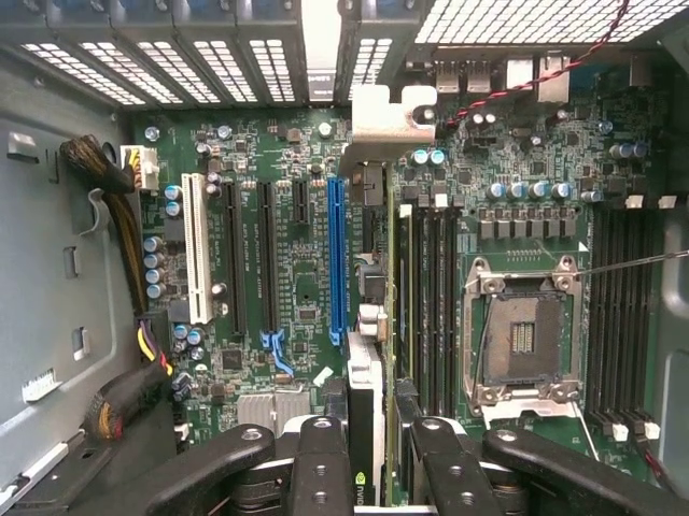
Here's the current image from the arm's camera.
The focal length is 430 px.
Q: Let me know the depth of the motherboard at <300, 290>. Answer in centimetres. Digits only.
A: 25.8
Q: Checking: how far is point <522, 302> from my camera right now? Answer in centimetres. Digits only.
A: 26.4
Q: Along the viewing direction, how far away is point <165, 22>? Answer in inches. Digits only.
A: 5.4
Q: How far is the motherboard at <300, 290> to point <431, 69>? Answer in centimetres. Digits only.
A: 14.7
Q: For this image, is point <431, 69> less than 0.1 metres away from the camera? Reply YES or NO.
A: NO
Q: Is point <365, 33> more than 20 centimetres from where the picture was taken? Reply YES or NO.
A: NO
